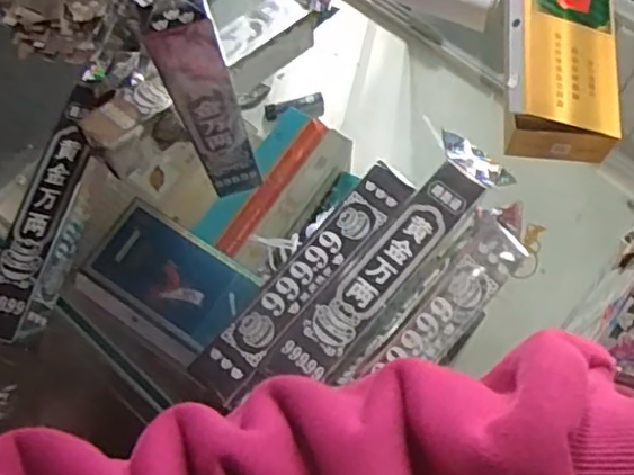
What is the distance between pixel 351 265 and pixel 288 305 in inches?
2.28

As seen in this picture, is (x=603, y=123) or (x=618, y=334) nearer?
(x=618, y=334)

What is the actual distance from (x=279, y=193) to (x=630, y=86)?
433 mm

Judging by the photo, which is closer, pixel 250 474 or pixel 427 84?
pixel 250 474

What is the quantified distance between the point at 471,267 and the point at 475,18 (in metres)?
0.251

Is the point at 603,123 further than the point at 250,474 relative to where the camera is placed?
Yes

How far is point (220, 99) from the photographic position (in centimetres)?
47.3

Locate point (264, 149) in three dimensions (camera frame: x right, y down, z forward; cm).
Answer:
(-5.9, -9.9, 76.1)

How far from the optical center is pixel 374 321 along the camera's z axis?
1.692ft

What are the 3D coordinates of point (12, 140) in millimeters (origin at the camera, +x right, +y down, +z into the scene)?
(-497, -159, 1122)

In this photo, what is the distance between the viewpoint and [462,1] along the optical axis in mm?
615

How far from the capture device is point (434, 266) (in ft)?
1.731

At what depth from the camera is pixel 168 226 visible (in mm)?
709

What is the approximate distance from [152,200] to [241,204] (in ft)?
0.410

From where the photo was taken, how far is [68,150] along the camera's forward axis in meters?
0.573

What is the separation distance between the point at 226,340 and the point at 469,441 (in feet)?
1.069

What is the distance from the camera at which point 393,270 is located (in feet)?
1.722

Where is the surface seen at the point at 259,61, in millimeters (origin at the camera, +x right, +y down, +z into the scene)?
(-51, -157, 605)

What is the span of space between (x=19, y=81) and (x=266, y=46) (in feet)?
2.119

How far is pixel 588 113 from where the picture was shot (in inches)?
21.74

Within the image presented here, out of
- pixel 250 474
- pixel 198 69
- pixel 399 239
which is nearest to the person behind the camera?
pixel 250 474

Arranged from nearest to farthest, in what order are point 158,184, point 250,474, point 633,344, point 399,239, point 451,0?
1. point 250,474
2. point 633,344
3. point 399,239
4. point 451,0
5. point 158,184

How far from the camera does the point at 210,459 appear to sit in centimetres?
24.0
